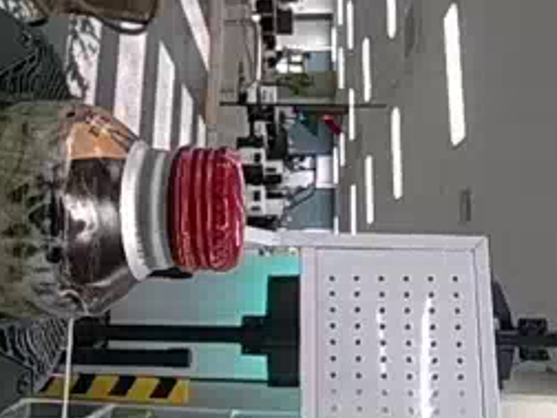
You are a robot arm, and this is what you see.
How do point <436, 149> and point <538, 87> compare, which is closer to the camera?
point <538, 87>
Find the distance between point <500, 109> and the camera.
approximately 3.57 m
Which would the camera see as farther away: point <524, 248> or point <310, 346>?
point <524, 248>
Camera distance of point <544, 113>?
approximately 2.98 m
